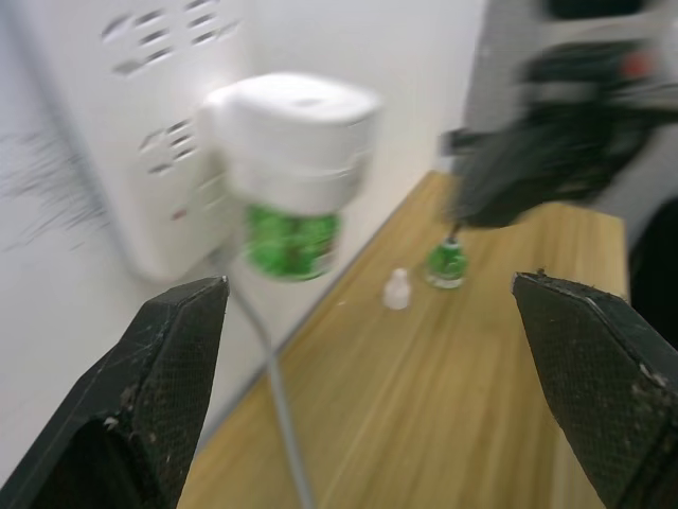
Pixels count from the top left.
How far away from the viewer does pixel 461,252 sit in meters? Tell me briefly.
It's about 0.440 m away.
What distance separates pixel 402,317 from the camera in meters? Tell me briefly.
0.408 m.
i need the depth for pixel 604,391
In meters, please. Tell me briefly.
0.069 m or so.
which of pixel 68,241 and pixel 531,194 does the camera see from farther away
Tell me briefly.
The farther one is pixel 68,241.
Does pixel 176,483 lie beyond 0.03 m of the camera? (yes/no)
yes
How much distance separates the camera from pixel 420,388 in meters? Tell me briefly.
0.344 m or so.
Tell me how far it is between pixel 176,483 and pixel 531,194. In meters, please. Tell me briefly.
About 0.133 m, straight-line.
